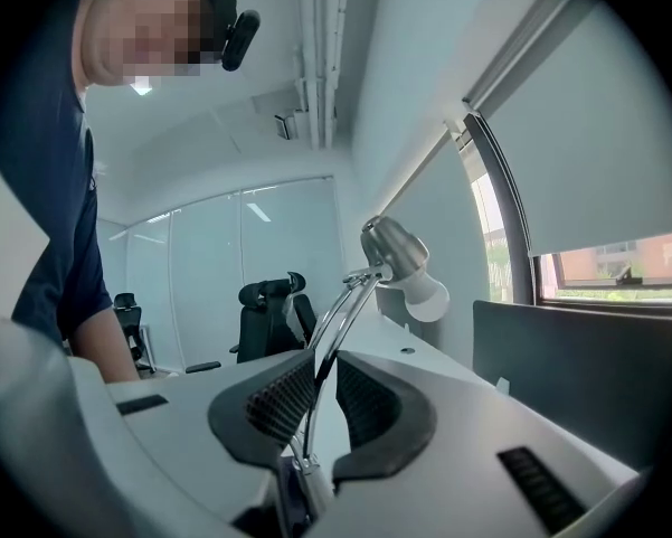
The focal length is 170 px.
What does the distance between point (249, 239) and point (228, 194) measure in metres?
0.696

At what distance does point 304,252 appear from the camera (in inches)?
71.33

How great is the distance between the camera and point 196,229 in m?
1.728

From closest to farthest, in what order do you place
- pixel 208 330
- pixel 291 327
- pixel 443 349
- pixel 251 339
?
pixel 443 349 → pixel 251 339 → pixel 291 327 → pixel 208 330

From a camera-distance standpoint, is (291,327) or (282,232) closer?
(291,327)

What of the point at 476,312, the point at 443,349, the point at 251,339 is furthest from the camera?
the point at 251,339

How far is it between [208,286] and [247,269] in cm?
56.2

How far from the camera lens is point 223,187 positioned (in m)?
1.777

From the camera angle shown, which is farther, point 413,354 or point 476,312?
point 413,354

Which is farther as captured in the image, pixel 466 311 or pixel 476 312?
pixel 466 311

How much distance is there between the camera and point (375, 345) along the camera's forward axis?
2.661 feet

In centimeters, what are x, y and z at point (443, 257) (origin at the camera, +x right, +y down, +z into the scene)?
(53.2, -5.6, 76.1)

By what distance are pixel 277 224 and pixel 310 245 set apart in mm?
446

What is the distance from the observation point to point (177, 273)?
1680 mm

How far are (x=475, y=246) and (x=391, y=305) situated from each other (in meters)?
0.675

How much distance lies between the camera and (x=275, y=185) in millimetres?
1826

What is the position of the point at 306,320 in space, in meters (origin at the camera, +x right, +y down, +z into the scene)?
(-0.212, 0.377, 1.195)

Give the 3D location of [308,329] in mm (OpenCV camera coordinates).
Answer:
(-194, 423, 1131)

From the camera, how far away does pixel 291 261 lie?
1796 millimetres

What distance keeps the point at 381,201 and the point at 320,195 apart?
2.586 ft

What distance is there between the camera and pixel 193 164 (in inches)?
68.46

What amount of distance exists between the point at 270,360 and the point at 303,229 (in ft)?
6.012

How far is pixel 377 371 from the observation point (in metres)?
0.077
